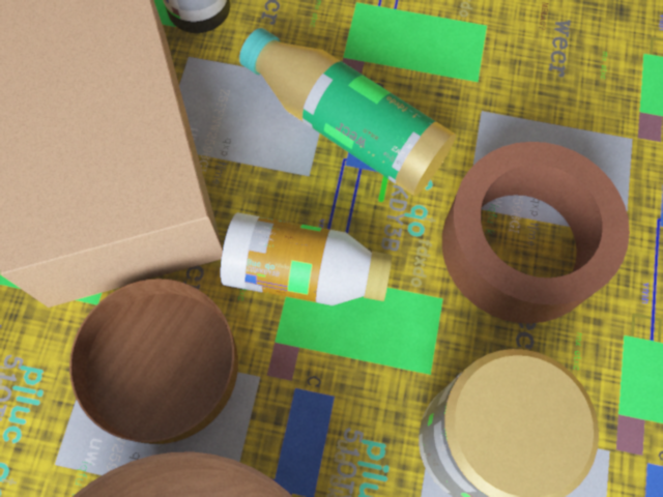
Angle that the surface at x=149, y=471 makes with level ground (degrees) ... 78°
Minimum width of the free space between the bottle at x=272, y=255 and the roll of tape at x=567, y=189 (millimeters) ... 38 millimetres
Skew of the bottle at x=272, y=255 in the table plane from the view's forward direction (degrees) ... 80°
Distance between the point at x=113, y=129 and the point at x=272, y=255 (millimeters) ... 123 millimetres
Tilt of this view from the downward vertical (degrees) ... 20°
